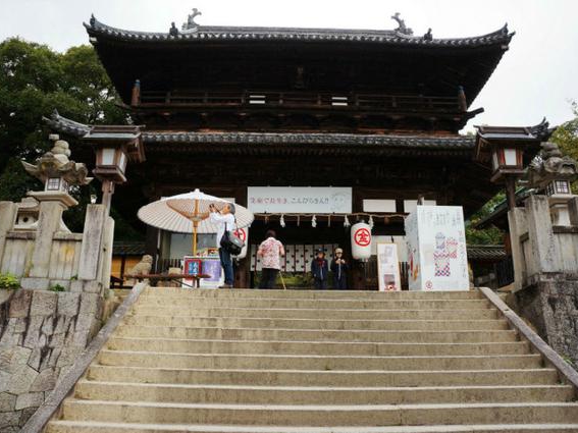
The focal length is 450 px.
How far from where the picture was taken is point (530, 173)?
9584 mm

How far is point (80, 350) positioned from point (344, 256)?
872 centimetres

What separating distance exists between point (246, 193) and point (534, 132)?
313 inches

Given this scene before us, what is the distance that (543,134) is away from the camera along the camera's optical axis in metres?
11.8

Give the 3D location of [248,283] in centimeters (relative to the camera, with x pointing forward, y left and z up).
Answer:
(1303, 117, -194)

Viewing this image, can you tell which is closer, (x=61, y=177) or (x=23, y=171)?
(x=61, y=177)

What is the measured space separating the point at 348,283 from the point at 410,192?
131 inches

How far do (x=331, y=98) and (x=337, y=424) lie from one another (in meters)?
12.1

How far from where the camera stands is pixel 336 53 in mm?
14720

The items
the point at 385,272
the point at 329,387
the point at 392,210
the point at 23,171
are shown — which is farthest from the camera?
the point at 23,171

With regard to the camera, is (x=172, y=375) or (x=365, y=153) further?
(x=365, y=153)

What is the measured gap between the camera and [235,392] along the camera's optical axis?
539 cm

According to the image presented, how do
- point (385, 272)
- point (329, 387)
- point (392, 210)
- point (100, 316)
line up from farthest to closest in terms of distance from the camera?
point (392, 210), point (385, 272), point (100, 316), point (329, 387)

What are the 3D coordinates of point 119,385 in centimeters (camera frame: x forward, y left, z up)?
(549, 205, -205)

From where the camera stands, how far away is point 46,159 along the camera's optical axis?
8.31 metres

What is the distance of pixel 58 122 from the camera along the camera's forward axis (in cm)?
1196

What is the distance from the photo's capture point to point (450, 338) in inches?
268

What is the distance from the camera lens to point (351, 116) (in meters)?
14.4

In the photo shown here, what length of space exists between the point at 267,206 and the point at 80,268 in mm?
6651

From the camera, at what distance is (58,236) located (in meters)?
7.61

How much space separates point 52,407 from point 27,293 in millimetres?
2614

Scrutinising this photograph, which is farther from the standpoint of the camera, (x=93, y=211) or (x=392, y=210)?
(x=392, y=210)

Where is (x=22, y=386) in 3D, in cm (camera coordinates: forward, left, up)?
(626, 369, -236)
